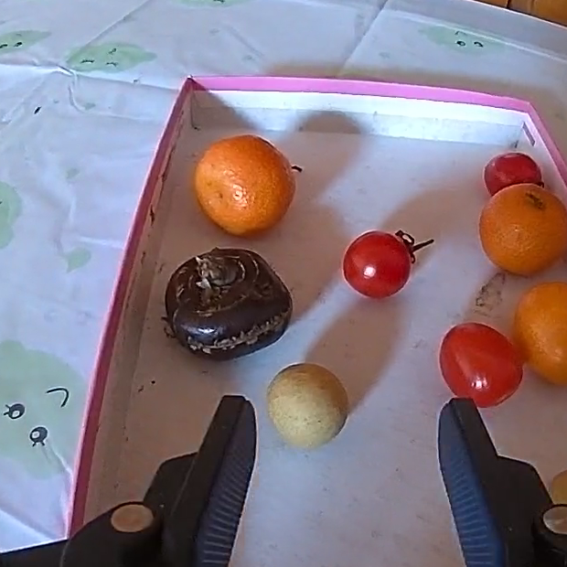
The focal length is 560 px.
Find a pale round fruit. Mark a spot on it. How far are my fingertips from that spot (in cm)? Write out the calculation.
Where the fingertips would meet: pixel (343, 408), depth ≈ 13.1 cm
Pale round fruit: pixel (304, 394), depth ≈ 16.6 cm
Ahead = object depth - fingertip depth = 16.6 - 13.1 = 3.5 cm
Right of the fingertips ≈ -1.2 cm
Down from the fingertips ≈ 0.5 cm
Total distance = sqrt(ahead^2 + right^2 + down^2) = sqrt(3.5^2 + (-1.2)^2 + 0.5^2) = 3.7 cm
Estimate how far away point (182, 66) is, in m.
0.338
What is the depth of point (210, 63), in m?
0.341
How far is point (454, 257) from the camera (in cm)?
24.3
